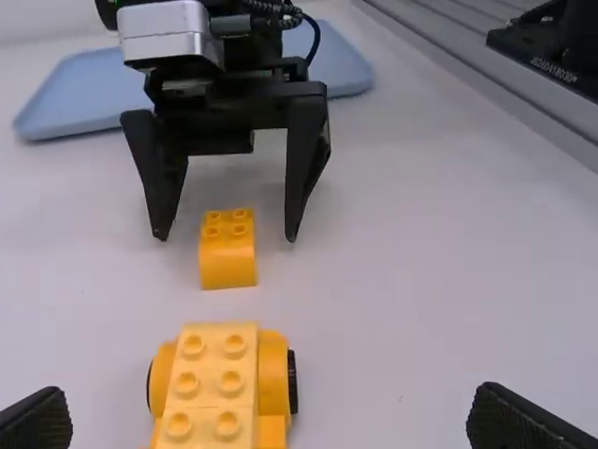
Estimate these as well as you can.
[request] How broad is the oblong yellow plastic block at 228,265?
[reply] About 31 millimeters.
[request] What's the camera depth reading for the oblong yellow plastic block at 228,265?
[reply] About 232 millimeters.
